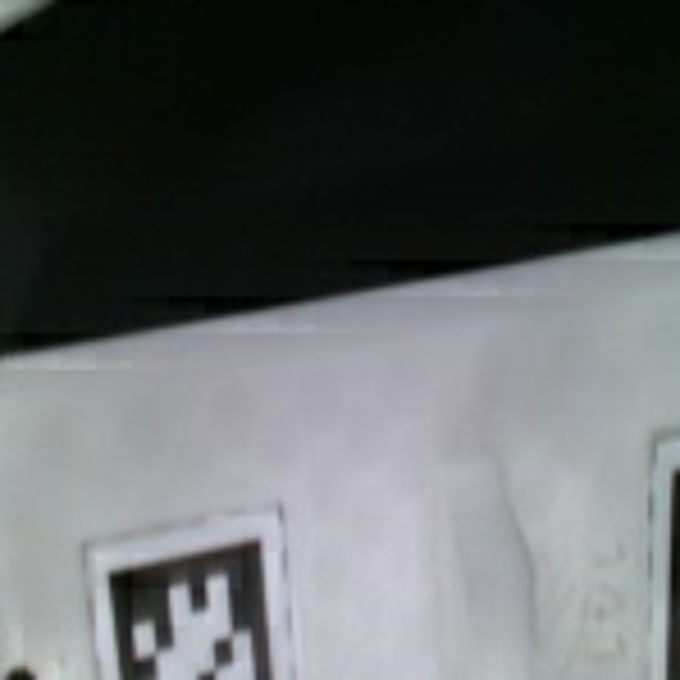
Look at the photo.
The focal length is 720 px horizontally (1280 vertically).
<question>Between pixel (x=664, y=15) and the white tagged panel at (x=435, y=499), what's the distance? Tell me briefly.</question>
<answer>It comes to 4.8 cm.</answer>
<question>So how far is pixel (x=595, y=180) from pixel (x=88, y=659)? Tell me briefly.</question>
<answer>My estimate is 7.8 cm.</answer>
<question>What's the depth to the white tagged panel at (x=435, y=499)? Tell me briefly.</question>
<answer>Estimated at 9.4 cm.</answer>
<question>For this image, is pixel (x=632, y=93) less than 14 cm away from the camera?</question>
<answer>yes</answer>
